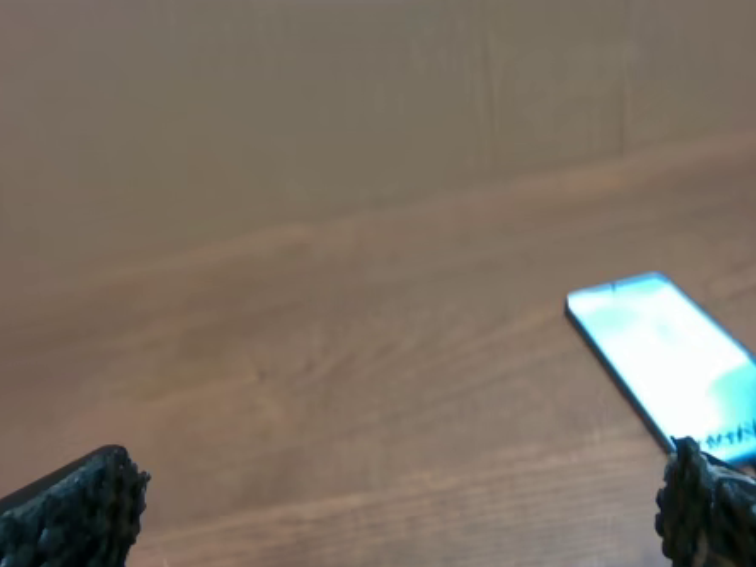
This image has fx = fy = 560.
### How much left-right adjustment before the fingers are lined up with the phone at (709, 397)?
My estimate is 6.4 in right.

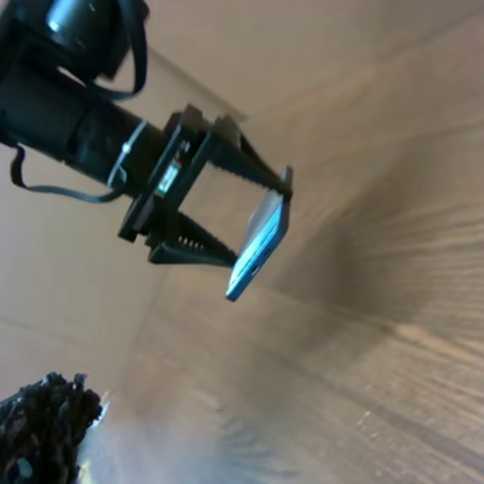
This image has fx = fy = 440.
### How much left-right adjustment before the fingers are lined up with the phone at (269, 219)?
My estimate is 0.9 in left.

